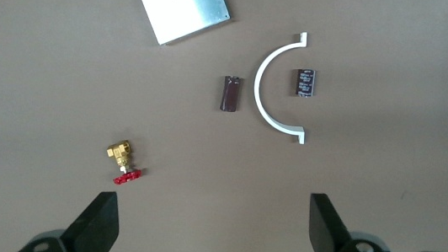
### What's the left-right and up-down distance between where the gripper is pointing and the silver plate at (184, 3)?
left by 7.5 centimetres, up by 16.9 centimetres

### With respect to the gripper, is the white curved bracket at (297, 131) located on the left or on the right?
right

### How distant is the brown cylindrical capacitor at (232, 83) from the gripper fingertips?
42.5 centimetres

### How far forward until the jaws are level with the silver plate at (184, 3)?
40.2 centimetres

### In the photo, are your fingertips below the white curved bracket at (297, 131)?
yes

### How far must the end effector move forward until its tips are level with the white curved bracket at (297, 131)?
42.4 centimetres

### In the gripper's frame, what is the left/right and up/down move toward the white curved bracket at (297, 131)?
right by 12.4 centimetres, down by 5.3 centimetres

